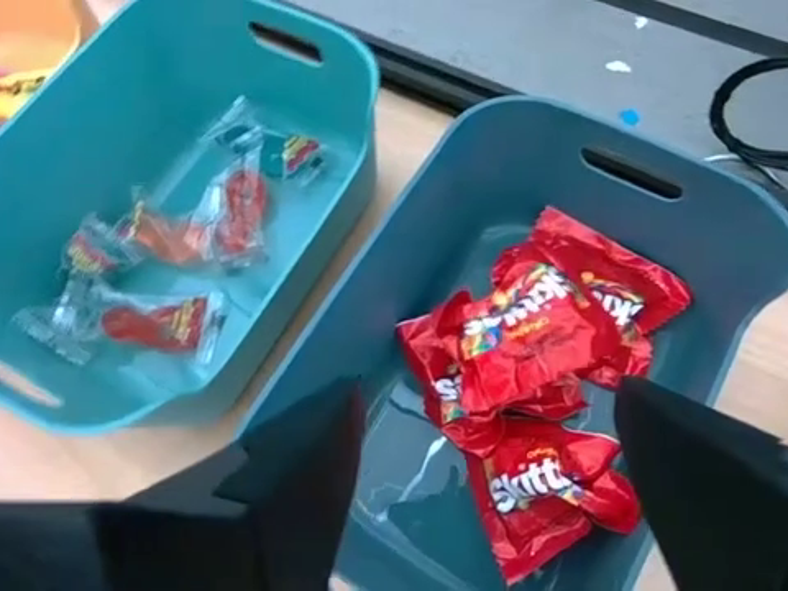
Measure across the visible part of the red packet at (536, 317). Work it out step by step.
Real size ≈ 6.6 cm
Edge pixels: (459, 359), (583, 292)
Apparent size = sqrt((583 - 459)^2 + (359 - 292)^2) = 141 px
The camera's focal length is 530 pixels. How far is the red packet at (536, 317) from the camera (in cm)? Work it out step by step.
Depth = focal length * real size / apparent size = 530 * 6.6 / 141 = 24.8 cm
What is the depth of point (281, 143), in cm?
30.2
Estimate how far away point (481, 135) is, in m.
0.232
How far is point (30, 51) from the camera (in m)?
0.355
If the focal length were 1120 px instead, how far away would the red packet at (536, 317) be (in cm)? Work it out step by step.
Depth = focal length * real size / apparent size = 1120 * 6.6 / 141 = 52.4 cm
